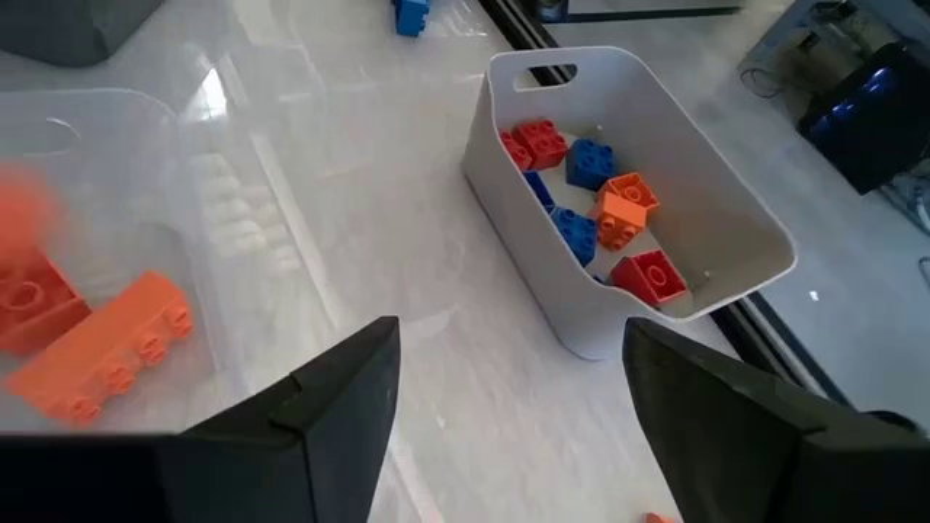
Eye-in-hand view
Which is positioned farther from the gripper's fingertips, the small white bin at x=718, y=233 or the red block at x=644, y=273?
the small white bin
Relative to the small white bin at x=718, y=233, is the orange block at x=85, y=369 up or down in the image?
down
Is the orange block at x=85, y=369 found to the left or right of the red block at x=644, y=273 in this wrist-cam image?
left
